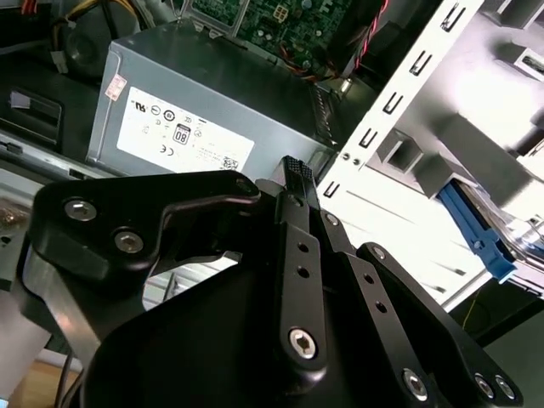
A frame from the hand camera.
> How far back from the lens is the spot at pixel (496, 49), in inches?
12.1 inches, roughly.
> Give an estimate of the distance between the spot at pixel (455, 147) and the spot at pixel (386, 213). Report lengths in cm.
Approximately 12.3 centimetres.
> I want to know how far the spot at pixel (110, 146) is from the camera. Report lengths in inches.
Roughly 8.3 inches from the viewpoint.
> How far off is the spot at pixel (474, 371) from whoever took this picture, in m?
Looks like 0.080 metres.
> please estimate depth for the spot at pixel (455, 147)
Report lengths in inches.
Its depth is about 12.8 inches.
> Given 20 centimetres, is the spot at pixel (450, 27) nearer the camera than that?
yes
